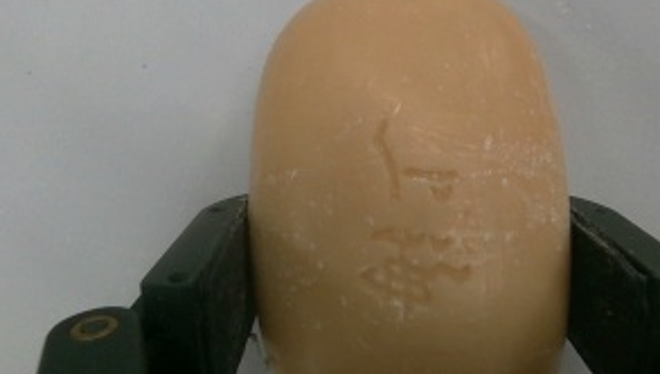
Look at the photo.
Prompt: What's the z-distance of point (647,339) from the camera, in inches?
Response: Maybe 2.5in.

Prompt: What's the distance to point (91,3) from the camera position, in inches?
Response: It's roughly 4.5in from the lens.

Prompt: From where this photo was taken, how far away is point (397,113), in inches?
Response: Around 2.9in.

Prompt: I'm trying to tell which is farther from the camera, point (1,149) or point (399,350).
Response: Point (1,149) is the farther one.

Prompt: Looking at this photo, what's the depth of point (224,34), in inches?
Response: I'd estimate 4.4in.

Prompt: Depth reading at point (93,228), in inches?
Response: 4.4in or so.

